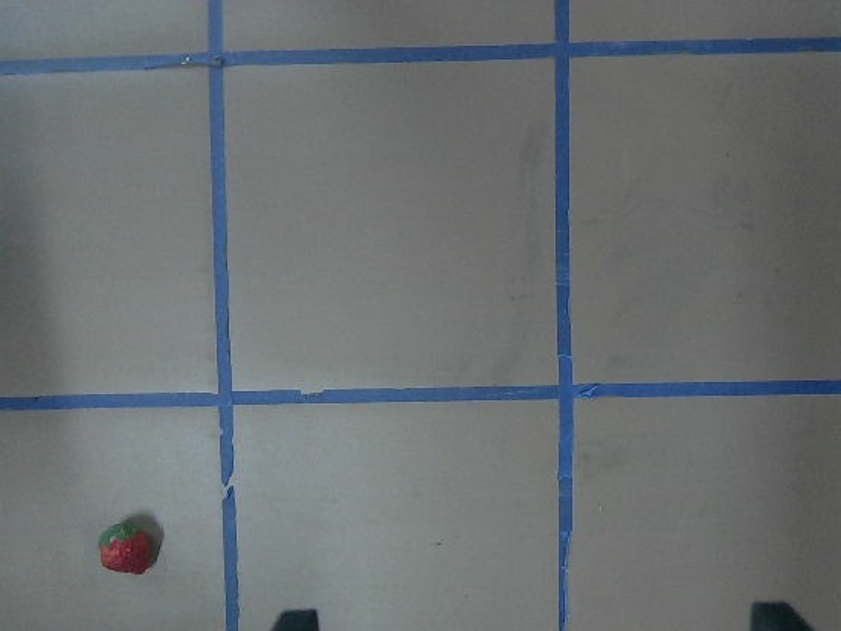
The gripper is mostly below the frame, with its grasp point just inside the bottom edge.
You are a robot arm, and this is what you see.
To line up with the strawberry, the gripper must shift left.
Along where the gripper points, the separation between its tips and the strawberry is 314 millimeters.
